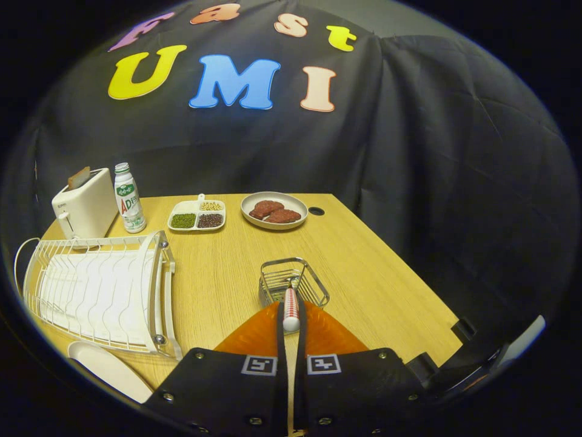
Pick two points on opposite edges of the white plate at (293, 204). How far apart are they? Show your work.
Real size ≈ 19.5 cm
Edges: (241, 210), (307, 210)
Apparent size = 307 − 241 = 66 px
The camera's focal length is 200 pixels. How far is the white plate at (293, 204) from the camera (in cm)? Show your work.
Depth = focal length × real size ÷ apparent size = 200 × 19.5 ÷ 66 = 59.1 cm
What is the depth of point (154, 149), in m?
0.58
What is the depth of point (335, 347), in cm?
7.8
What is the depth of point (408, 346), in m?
0.24
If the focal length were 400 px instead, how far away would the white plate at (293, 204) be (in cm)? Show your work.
Depth = focal length × real size ÷ apparent size = 400 × 19.5 ÷ 66 = 118.2 cm
